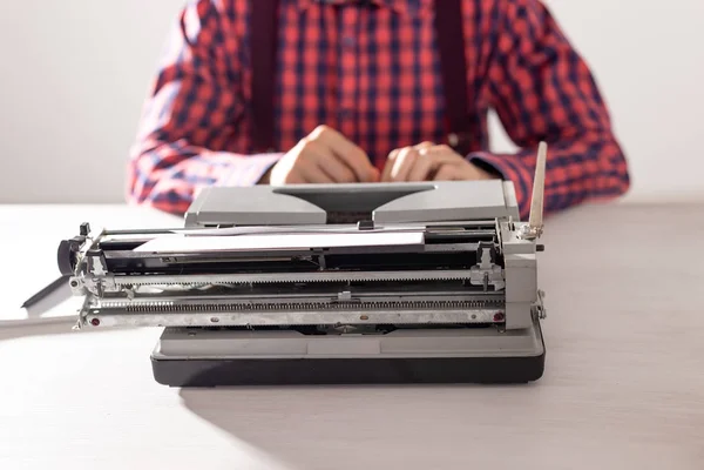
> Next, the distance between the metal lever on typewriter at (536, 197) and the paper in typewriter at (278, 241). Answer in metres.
0.197 m
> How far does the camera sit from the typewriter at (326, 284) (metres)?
0.996 m
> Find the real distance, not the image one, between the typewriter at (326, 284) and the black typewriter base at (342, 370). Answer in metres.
0.064 m
